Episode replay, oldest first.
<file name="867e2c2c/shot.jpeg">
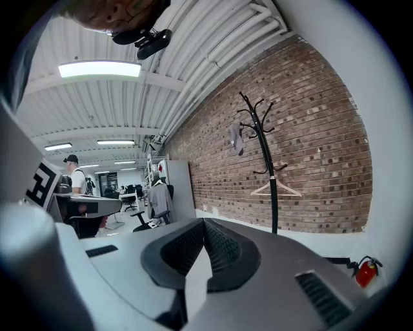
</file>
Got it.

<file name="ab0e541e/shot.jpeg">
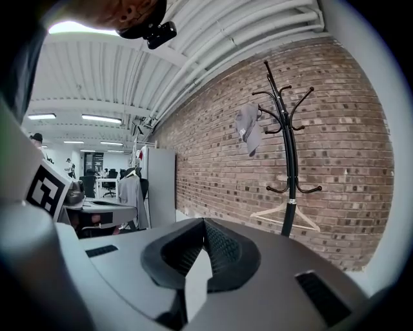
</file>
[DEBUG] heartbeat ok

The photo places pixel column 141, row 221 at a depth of 0.9 m.
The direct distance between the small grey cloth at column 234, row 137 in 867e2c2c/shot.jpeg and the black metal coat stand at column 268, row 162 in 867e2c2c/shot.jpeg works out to 0.4 m.
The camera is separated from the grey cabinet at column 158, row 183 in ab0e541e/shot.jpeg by 1.6 m.
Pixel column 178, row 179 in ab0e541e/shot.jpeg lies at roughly 1.8 m from the camera.
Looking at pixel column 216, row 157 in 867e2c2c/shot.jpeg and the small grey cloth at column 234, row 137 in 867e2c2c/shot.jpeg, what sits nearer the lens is the small grey cloth at column 234, row 137 in 867e2c2c/shot.jpeg.
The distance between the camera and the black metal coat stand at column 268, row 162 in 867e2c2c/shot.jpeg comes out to 0.7 m.
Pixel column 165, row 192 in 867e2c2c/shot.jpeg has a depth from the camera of 1.4 m.
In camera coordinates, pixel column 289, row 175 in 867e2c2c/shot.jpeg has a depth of 0.8 m.
